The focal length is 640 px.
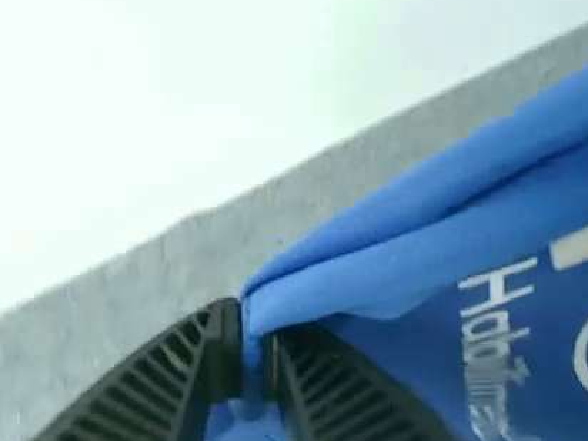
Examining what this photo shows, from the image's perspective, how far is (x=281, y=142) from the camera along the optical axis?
1.791 feet

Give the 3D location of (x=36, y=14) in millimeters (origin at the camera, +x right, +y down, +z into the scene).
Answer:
(-177, -141, 438)

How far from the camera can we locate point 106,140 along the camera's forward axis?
1.685ft

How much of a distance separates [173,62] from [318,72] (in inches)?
4.50

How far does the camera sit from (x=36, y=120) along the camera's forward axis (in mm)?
492

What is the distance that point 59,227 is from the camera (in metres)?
0.562

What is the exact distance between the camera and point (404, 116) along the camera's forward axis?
549mm

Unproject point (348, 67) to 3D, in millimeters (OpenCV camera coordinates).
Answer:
(44, -122, 513)

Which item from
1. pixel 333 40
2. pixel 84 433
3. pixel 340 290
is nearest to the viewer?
pixel 84 433

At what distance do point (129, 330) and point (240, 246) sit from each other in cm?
11.3

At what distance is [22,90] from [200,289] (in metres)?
0.203

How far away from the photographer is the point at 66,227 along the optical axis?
0.563 meters

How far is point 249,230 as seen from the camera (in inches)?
21.32

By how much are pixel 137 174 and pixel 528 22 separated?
0.343 m

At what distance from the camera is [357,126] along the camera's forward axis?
0.550 meters

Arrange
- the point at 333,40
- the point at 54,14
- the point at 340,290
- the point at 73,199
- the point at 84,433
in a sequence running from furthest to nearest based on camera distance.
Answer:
the point at 73,199 > the point at 333,40 > the point at 54,14 > the point at 340,290 > the point at 84,433

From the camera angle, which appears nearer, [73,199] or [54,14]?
[54,14]

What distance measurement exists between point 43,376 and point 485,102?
0.426 m

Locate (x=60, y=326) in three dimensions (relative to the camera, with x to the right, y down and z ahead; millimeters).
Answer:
(-202, 91, 556)

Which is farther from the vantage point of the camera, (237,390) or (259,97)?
(259,97)

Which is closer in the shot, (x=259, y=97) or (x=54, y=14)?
(x=54, y=14)

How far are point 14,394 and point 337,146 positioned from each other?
339mm

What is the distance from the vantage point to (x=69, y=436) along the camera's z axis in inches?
3.60
